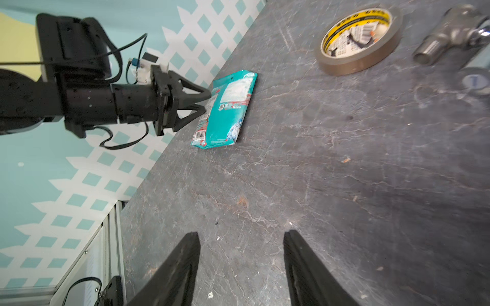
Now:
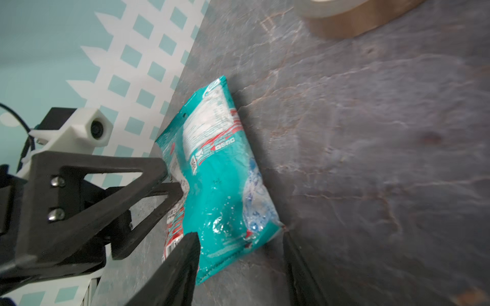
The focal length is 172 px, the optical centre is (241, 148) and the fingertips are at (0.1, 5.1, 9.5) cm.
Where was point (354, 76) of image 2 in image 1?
[332, 92]
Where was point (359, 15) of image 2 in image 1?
[341, 68]
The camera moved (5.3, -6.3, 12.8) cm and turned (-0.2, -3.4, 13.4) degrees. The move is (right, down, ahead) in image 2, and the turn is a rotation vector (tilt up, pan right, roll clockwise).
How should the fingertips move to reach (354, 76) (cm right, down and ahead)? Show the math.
Same point in image 1: (332, 92)
Lens distortion: small, but non-square pixels can throw off triangulation
Estimated depth ~ 10.2 cm
Right of the camera ~ 6.8 cm
Down from the camera ~ -4.0 cm
Offset = (right, down, depth) - fingertips = (6.8, -4.0, 10.2) - (0.1, 5.1, 9.5) = (6.7, -9.1, 0.7) cm
Would closing now pinch that exact spot? no
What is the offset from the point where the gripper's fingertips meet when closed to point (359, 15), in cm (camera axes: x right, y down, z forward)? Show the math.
Same point in image 1: (341, 68)
Lens distortion: small
Without the rotation = (341, 68) rotated by (0.2, 3.4, -13.4) degrees = (333, 42)
Disparity in y = 42 - 15 = 27 px
Pixels from centre = 42 - 148 = -106 px
Depth = (focal length * move down - pixels from centre * move ahead) / disparity = (172 * (-6.3) - (-106) * 12.8) / 27 = (-1083.6 - (-1356.8)) / 27 = 273.2 / 27 = 10.1 cm
Right of the camera ~ 7.0 cm
Down from the camera ~ -7.3 cm
Offset = (right, down, depth) - fingertips = (7.0, -7.3, 10.1) - (0.1, 5.1, 9.5) = (6.9, -12.4, 0.6) cm
Would closing now pinch that exact spot? no
